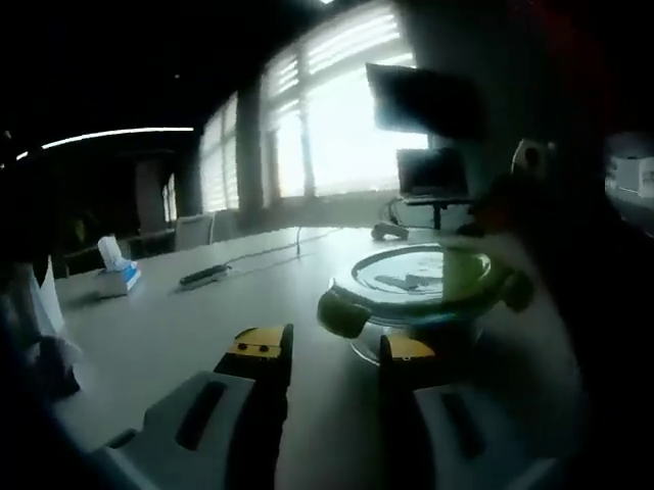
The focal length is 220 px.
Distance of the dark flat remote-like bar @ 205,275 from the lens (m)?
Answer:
around 0.405m
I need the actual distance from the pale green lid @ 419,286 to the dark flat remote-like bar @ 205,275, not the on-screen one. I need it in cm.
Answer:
around 42.7cm
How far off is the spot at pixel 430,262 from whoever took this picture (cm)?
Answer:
around 20.1cm
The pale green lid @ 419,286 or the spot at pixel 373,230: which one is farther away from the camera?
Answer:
the spot at pixel 373,230
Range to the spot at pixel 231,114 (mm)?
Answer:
around 2646mm
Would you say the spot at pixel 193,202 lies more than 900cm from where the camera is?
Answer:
no
